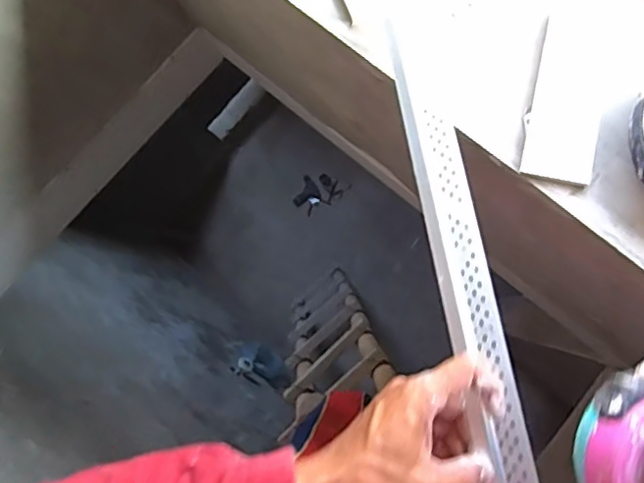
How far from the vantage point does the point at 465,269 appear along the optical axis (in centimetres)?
43.5

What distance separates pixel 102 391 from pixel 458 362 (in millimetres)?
1734

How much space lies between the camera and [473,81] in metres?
0.48

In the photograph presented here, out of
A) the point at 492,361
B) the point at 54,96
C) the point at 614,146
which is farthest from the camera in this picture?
the point at 54,96

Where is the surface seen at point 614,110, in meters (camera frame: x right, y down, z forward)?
(0.247, -0.111, 0.467)

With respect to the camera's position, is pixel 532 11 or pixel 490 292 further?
pixel 532 11

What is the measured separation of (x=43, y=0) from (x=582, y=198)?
2.556ft

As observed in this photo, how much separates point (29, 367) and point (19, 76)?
1014mm

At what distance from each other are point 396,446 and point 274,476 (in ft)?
0.25

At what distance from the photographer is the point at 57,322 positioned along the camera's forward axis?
1.96 m

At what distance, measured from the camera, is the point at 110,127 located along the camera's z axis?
1.19 metres

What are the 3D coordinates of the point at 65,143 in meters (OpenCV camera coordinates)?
(-0.464, -0.184, 1.119)

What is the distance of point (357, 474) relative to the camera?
367mm

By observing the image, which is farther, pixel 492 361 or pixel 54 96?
pixel 54 96

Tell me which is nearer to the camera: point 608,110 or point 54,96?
point 608,110

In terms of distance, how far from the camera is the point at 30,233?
4.093 ft

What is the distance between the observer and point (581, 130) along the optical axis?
471 mm

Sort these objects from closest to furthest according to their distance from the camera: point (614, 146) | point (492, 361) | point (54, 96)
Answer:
point (492, 361), point (614, 146), point (54, 96)

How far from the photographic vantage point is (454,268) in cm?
43.6

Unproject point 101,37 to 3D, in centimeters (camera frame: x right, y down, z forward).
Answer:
(-35.7, -33.8, 97.8)

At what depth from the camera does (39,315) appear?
1.90 metres

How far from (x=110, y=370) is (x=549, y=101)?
185.4cm

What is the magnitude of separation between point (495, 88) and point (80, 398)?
1.65 meters
